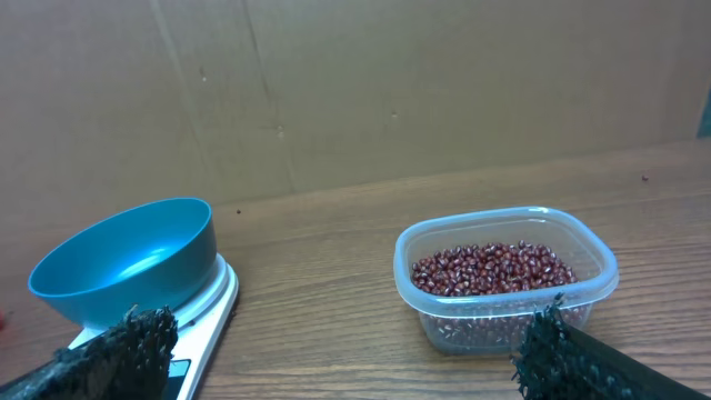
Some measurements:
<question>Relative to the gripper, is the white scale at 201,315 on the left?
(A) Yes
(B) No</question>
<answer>(A)</answer>
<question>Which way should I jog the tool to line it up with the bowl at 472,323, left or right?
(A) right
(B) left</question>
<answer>(A)</answer>
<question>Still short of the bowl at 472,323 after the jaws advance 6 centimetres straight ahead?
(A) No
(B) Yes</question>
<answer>(B)</answer>
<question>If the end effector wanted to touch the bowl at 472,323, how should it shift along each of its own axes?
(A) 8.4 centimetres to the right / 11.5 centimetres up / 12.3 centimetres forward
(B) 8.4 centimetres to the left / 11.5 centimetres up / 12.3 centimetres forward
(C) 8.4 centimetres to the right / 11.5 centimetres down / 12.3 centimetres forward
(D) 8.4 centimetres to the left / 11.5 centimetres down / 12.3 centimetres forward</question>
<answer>(C)</answer>
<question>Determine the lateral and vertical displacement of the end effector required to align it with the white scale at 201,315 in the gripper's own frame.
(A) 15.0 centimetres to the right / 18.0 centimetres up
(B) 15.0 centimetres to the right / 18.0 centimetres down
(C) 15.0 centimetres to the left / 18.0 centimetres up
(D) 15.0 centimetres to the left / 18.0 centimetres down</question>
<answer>(D)</answer>
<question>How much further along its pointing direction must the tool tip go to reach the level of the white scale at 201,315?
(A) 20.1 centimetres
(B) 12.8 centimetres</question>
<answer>(A)</answer>
